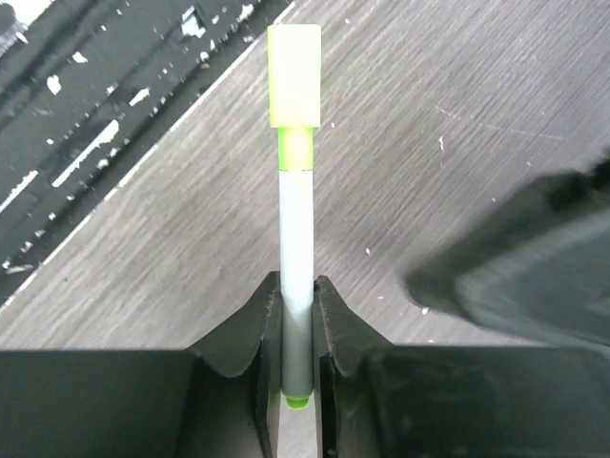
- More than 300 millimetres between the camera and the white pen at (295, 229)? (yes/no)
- no
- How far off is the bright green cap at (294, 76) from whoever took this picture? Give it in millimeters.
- Roughly 99 millimetres.
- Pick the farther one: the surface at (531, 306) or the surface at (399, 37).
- I think the surface at (399, 37).
